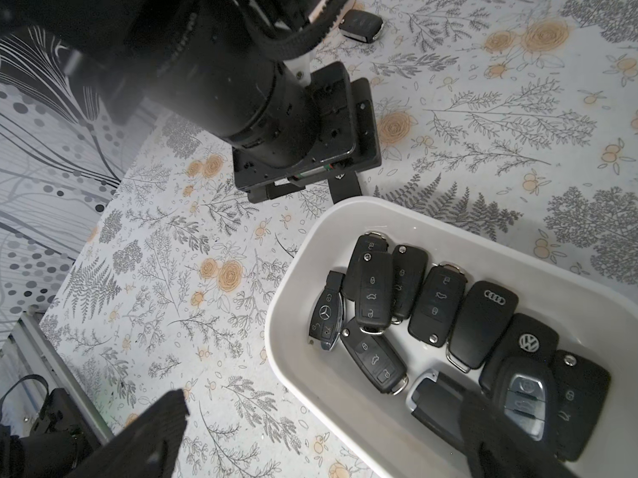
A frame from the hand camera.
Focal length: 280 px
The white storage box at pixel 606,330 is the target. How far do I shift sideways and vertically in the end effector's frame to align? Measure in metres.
0.188 m right, 0.043 m down
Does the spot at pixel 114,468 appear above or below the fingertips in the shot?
below
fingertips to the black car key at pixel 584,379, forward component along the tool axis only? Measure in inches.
2.9 in
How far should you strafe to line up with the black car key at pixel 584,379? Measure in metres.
0.178 m right
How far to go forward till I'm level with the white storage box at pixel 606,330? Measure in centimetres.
8.4 cm
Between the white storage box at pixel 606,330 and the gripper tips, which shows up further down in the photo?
the gripper tips
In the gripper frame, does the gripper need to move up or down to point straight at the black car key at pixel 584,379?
down
